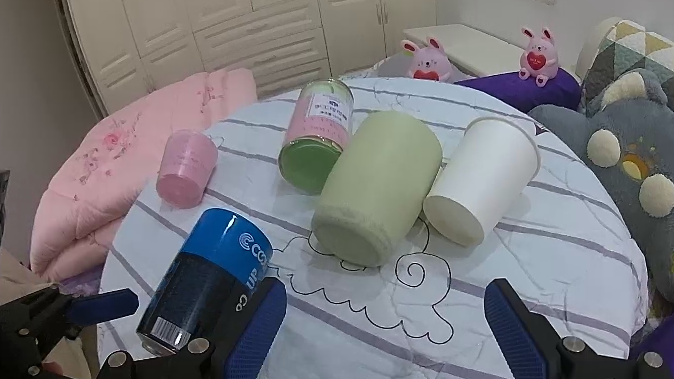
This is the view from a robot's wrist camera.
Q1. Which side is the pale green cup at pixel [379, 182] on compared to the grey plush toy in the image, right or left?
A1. Left

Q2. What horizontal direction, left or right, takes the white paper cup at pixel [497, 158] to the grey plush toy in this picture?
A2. Right

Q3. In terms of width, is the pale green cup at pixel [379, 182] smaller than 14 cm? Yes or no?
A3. Yes

